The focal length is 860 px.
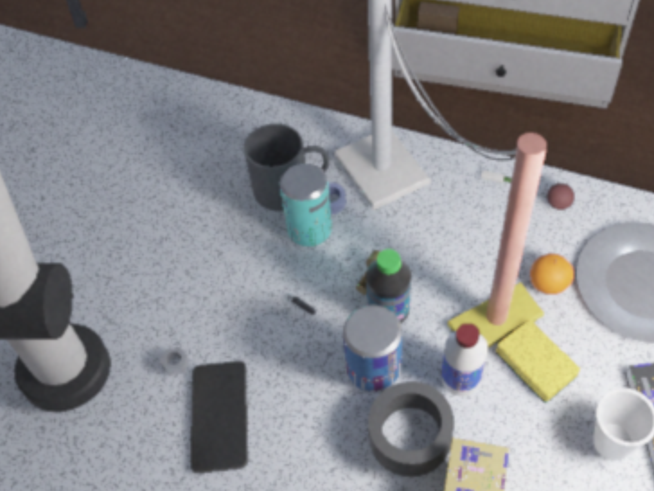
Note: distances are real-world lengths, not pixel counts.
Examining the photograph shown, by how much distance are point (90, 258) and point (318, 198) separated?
0.36m

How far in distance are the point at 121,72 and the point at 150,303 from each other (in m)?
0.47

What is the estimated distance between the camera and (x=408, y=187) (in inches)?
52.01

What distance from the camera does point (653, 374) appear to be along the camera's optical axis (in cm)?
111.1

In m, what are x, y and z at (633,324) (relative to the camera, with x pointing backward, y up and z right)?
(-1.170, -0.110, 0.426)

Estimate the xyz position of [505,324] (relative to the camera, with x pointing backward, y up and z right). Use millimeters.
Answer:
(-1178, -109, 247)

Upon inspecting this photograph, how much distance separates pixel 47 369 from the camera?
1116 millimetres

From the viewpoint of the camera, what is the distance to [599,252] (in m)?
1.24

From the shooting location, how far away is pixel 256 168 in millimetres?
1254

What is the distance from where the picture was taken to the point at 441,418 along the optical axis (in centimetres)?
108.2

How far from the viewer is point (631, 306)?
1.19 meters

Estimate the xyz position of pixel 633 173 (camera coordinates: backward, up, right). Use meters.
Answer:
(-2.116, 0.181, 0.773)

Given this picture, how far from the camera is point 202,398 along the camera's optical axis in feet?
3.79

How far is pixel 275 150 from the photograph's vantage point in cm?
133.7

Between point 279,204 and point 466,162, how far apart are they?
0.30m
